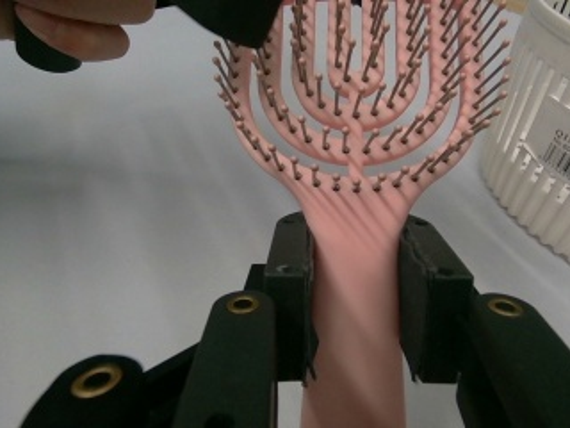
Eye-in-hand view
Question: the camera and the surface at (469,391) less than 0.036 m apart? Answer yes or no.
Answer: No.

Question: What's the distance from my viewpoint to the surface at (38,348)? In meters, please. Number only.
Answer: 0.179

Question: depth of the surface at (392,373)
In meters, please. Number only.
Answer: 0.083

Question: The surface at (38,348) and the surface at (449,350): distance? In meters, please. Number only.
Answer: 0.181

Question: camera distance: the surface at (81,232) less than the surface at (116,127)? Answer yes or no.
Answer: Yes.

